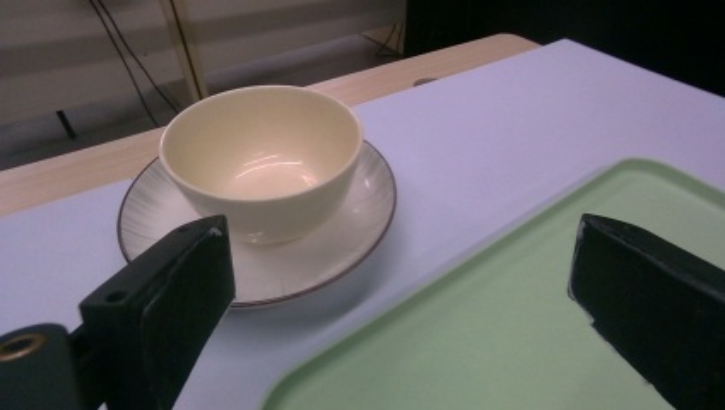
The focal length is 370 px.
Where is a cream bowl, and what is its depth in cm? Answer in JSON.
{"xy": [260, 149], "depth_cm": 29.3}
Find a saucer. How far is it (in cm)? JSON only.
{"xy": [286, 269], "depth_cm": 23.5}
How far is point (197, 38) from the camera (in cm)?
126.1
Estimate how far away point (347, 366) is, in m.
0.198
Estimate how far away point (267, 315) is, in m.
0.221
